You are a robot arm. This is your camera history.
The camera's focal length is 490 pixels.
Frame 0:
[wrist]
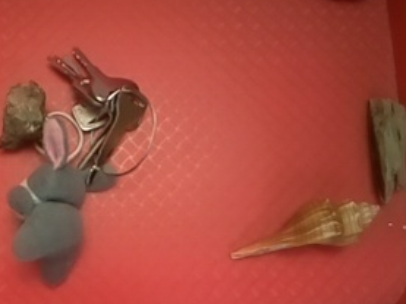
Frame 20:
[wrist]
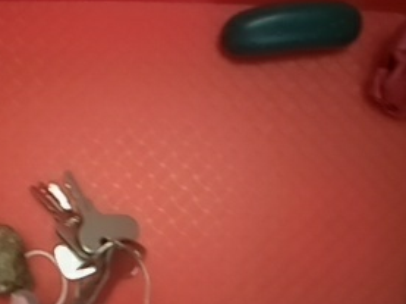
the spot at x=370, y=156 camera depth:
271 millimeters
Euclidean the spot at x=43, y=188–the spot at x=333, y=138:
153 millimeters
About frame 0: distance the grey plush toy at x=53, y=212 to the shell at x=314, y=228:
150 millimeters
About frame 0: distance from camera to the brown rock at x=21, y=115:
258 millimeters
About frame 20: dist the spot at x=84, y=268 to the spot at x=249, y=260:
85 millimeters
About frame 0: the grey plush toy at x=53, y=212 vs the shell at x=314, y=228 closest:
the grey plush toy
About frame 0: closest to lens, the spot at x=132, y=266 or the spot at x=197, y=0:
the spot at x=132, y=266
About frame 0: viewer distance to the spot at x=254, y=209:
305 millimeters
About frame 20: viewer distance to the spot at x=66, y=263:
232 millimeters
